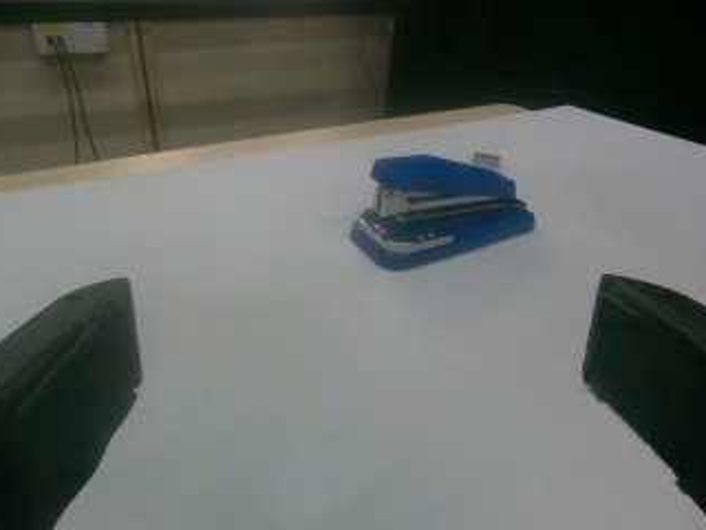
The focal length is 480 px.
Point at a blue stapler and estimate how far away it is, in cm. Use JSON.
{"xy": [448, 208], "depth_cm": 32.3}
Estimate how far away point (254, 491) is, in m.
0.180
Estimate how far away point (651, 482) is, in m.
0.188
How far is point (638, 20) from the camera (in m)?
0.880
